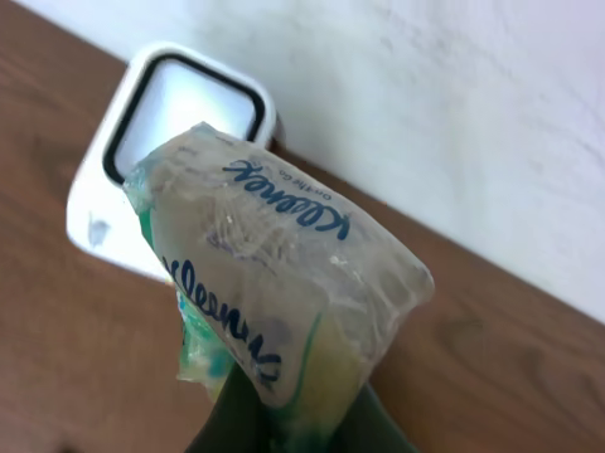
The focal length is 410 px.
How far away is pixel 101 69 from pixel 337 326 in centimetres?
32.1

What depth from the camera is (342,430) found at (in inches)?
2.32

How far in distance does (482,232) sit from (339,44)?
0.214 meters

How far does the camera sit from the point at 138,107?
0.726 feet

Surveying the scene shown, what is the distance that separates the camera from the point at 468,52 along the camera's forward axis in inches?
9.30

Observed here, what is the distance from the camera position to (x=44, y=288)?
0.239 m

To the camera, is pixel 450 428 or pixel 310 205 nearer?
pixel 310 205

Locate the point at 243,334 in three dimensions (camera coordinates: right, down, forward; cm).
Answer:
(-1.0, 1.8, 6.7)

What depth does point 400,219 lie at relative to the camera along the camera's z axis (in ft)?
1.232

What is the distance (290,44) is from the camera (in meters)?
0.261

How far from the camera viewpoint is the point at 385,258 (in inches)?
2.96

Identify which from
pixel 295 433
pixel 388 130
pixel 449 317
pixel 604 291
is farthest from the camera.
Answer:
pixel 604 291

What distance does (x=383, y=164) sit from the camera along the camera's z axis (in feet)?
1.082

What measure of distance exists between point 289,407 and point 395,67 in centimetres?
23.7

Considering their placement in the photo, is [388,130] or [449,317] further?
[449,317]

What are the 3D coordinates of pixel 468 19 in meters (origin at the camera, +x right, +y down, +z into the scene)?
(0.088, -0.111, 0.221)

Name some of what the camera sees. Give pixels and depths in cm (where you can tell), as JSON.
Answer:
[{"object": "clear Kleenex tissue pack", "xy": [275, 269]}, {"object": "white barcode scanner", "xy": [98, 219], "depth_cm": 20.8}]

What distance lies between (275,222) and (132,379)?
21.4 centimetres
